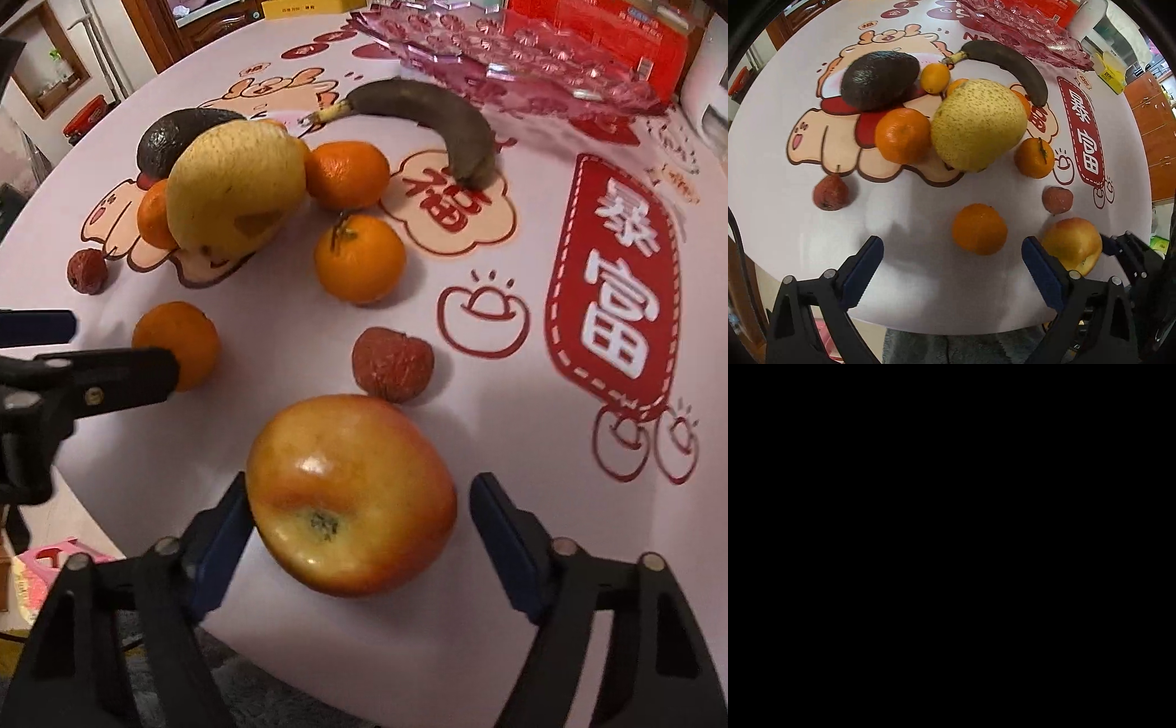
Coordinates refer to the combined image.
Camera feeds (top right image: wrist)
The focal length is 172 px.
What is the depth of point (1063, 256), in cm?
11.2
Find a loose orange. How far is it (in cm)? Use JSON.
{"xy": [979, 229], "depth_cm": 11.2}
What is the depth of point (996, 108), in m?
0.090
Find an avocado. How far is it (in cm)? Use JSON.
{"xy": [880, 80], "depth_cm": 11.2}
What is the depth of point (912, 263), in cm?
13.3
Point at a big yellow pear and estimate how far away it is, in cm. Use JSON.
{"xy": [977, 123], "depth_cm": 9.3}
